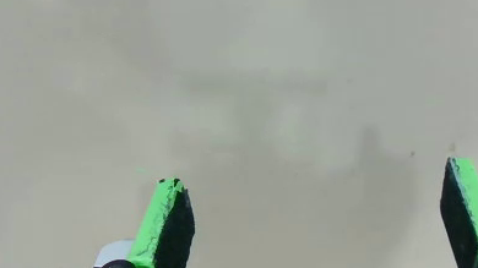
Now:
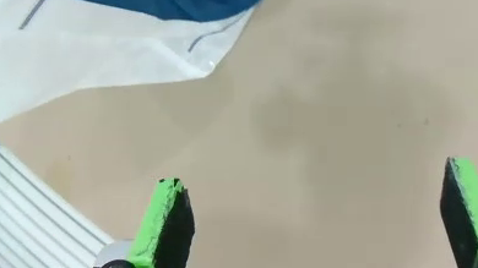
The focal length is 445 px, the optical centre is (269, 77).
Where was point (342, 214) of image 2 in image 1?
out of view
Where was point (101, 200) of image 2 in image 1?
out of view
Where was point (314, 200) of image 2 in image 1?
out of view
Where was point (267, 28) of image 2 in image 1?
out of view
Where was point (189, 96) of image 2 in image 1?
[59, 94]
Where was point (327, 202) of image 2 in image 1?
out of view
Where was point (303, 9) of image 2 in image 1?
out of view
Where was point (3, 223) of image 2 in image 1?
out of view
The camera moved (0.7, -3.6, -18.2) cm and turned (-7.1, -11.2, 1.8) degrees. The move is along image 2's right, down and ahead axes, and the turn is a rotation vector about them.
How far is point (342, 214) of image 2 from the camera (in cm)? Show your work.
In image 1: out of view, so can't triangulate
Estimated depth ≈ 41.9 cm
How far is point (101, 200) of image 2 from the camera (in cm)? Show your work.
In image 1: out of view, so can't triangulate
Estimated depth ≈ 45.8 cm
